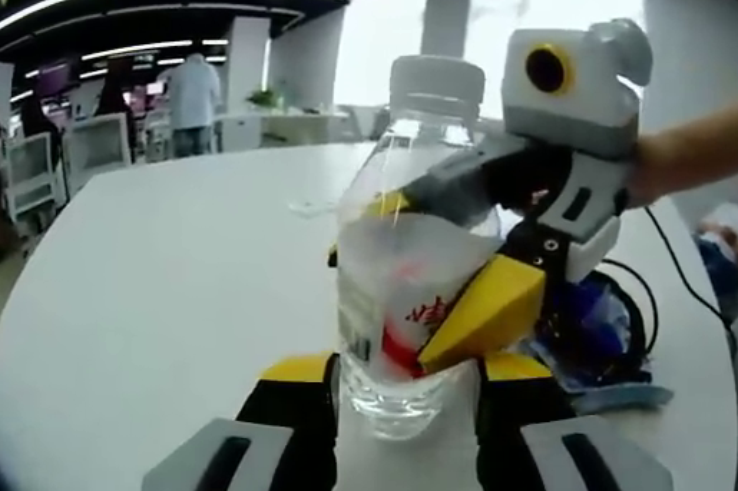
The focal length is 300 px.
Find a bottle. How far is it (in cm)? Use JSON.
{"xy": [406, 262], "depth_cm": 8.9}
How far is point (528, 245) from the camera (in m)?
0.105
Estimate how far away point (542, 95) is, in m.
0.130
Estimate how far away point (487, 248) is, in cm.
9.8
